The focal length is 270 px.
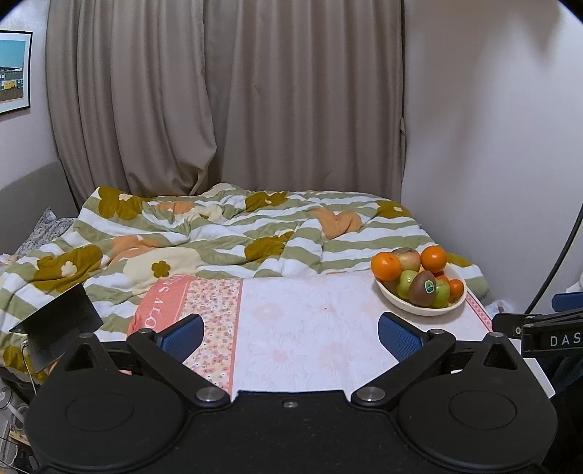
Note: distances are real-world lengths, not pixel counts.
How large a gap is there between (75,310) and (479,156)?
1.59 metres

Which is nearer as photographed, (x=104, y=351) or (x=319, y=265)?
(x=104, y=351)

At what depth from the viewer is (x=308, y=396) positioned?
62 mm

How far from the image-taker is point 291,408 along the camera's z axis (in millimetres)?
58

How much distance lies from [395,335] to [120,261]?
0.99 meters

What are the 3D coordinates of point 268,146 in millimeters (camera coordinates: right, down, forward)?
(-133, -626, 1496)

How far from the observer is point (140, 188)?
1.39 m

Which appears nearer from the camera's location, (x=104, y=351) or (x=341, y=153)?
(x=104, y=351)

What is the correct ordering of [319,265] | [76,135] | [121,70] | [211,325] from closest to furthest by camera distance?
[211,325], [319,265], [121,70], [76,135]

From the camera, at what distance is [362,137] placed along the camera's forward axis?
151.4 centimetres

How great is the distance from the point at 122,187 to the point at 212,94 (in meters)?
0.77

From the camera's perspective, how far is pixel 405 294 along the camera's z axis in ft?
1.51

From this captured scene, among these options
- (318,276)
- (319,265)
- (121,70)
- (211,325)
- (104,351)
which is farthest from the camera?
(121,70)

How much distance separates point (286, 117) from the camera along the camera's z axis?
55.40 inches

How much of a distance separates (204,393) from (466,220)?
1237mm

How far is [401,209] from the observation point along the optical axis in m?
1.30

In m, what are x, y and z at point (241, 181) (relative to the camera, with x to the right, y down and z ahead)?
(-0.301, -0.437, 1.581)

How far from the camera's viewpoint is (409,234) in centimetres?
106.5

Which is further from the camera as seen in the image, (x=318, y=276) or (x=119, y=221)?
(x=119, y=221)

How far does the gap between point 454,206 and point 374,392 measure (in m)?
1.26

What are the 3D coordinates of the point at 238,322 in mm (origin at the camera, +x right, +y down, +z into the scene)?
(-90, 116, 446)

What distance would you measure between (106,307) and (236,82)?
1.23m

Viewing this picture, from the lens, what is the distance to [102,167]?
1305 millimetres
